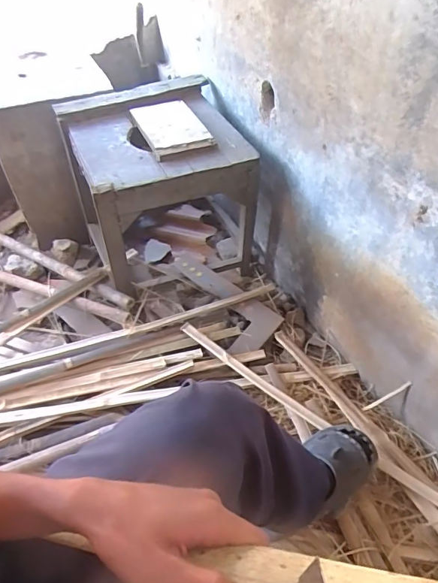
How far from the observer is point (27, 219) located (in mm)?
1462

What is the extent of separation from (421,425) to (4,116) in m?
1.317

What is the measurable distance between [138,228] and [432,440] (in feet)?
3.650

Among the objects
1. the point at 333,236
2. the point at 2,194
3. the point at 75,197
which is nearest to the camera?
the point at 333,236

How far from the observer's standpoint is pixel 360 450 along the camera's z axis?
0.839 metres

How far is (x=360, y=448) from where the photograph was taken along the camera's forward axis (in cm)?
84.3

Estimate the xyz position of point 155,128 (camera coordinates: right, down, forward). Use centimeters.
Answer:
(-16.6, -42.4, 110.6)

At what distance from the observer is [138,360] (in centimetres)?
107.4

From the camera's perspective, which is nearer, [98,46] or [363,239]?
[363,239]

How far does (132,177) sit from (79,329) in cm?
48.2

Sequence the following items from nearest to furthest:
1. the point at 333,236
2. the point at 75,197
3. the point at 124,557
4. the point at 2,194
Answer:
the point at 124,557, the point at 333,236, the point at 75,197, the point at 2,194

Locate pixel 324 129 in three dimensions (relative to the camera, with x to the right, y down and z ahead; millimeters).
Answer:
(222, -342, 890)

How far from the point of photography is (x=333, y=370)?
3.558 ft

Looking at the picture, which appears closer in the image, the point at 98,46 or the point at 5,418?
the point at 5,418

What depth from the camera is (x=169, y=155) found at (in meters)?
1.053

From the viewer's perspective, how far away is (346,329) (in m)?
1.053

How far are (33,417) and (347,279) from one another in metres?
0.775

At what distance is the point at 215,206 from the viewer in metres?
1.472

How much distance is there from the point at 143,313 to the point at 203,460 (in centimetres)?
77.7

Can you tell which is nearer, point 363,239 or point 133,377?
point 363,239

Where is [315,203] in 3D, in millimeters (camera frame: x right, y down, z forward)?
(230, -208, 1003)

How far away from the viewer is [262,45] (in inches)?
38.82

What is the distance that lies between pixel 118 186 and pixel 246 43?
46.1cm
